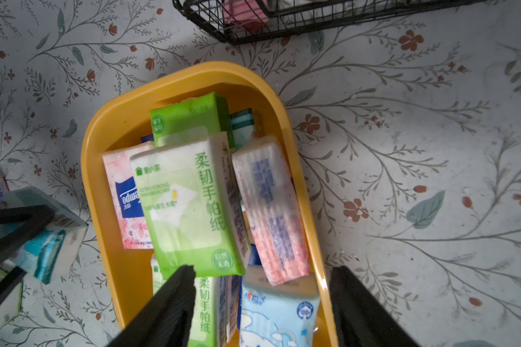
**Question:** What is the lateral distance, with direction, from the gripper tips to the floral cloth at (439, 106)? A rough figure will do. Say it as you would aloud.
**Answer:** thirteen centimetres to the right

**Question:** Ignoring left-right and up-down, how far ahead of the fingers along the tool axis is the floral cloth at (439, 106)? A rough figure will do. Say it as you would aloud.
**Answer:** ten centimetres

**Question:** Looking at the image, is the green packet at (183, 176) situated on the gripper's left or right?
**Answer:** left

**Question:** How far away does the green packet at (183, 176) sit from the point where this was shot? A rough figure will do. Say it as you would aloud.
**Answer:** twelve centimetres

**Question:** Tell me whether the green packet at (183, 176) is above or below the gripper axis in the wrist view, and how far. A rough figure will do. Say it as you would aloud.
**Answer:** two centimetres up

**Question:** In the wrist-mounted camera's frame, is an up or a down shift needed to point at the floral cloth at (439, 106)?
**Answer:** up

